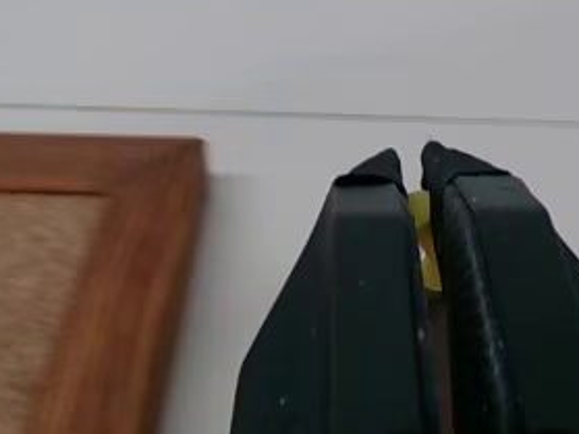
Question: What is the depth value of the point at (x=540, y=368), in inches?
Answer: I'd estimate 2.5 in.

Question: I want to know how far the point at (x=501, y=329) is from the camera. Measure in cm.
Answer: Close to 6.6 cm.

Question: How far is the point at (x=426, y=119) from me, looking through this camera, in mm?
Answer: The depth is 222 mm.

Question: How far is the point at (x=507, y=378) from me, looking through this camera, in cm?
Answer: Estimated at 6.3 cm.

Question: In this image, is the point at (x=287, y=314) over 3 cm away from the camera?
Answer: Yep.

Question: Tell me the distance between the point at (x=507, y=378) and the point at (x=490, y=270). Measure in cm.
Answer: About 1.1 cm, straight-line.

